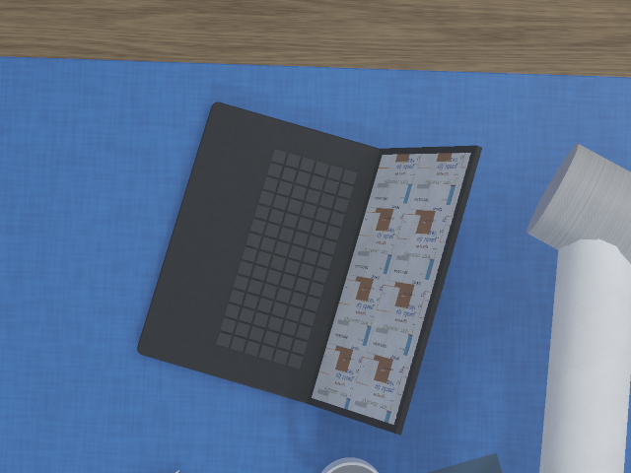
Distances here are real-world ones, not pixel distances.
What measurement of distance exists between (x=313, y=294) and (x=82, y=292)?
0.976 ft

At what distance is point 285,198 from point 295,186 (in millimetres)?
20

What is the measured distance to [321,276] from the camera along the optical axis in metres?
1.60

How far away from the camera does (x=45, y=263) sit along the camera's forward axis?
161.1 cm

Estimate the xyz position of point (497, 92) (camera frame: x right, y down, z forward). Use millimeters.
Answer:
(239, -190, 1638)

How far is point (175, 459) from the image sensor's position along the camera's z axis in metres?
1.58

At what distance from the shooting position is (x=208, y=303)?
1594 millimetres

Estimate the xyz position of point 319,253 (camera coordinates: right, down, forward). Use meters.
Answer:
(0.006, 0.022, 1.602)

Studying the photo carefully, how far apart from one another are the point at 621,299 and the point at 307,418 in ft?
1.62

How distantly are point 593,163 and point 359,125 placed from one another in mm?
435

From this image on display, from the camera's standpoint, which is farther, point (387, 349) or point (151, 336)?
point (151, 336)

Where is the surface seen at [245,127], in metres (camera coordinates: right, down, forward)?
(-0.092, -0.141, 1.619)

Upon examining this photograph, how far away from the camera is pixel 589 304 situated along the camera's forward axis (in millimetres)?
1247

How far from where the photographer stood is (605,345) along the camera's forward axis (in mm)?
1237

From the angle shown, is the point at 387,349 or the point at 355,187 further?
the point at 355,187

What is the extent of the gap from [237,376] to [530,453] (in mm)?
386

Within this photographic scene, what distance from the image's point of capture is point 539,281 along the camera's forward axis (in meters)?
1.61

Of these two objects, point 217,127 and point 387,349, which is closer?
point 387,349

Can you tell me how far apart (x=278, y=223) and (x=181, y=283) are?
0.15 metres

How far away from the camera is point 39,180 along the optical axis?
162.3cm

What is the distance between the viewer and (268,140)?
161.8 centimetres
